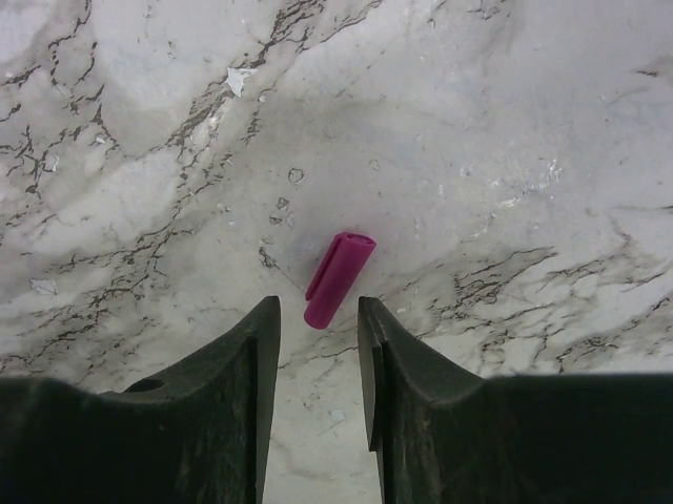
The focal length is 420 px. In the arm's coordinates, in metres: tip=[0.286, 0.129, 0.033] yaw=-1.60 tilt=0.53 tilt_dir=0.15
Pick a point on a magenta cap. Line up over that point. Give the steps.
Magenta cap: pixel (349, 251)
Where the gripper would land: (322, 292)
Offset right in the picture ≈ 0.010 m
Offset up in the picture ≈ 0.017 m
Picture right, in the arm's axes = (cos(yaw), sin(yaw)) = (cos(-1.60), sin(-1.60)) = (-0.029, -1.000)
Picture up, in the arm's axes = (-sin(yaw), cos(yaw)) = (1.000, -0.029)
Move = offset right × picture right + offset up × picture up = 0.010 × (-0.029, -1.000) + 0.017 × (1.000, -0.029) = (0.017, -0.010) m
Target = tip + move = (0.286, 0.129) + (0.017, -0.010) = (0.303, 0.119) m
Distance to move = √(0.017² + (-0.010)²) = 0.01972 m
Lined up before moving (within 0.02 m)? 0.01972 < 0.02, so yes
